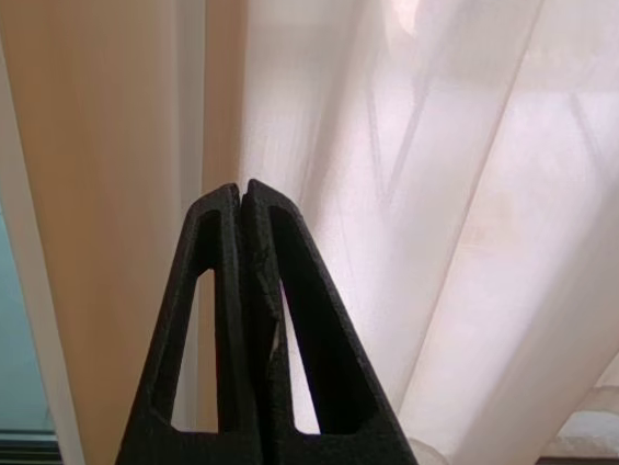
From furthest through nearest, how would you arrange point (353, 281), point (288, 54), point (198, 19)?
point (353, 281) > point (288, 54) > point (198, 19)

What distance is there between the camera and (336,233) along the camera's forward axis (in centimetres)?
73.8

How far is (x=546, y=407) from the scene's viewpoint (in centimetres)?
85.4

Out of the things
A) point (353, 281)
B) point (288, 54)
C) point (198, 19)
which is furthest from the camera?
point (353, 281)

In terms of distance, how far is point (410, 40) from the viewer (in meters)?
0.593

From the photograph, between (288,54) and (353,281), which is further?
(353,281)

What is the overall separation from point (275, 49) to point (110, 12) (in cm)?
15.3

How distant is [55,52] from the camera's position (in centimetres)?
43.7

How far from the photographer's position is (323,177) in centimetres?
66.5

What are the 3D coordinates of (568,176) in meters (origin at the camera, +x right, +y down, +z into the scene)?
(0.245, -0.054, 0.733)

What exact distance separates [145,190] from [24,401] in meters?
0.804

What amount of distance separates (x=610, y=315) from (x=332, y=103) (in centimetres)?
34.8

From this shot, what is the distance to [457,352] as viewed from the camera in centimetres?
95.5

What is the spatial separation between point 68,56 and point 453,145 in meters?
0.370

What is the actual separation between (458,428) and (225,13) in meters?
0.814

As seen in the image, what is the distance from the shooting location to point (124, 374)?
2.258ft

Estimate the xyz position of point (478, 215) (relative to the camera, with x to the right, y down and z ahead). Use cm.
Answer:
(17.3, -1.7, 78.2)

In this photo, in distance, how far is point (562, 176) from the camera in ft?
2.415

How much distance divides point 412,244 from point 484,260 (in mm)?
116

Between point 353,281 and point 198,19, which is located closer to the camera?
point 198,19

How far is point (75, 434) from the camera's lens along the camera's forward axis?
695 millimetres

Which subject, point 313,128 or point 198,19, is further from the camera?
point 313,128

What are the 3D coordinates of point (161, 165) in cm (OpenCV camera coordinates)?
(-11.0, -5.0, 51.6)
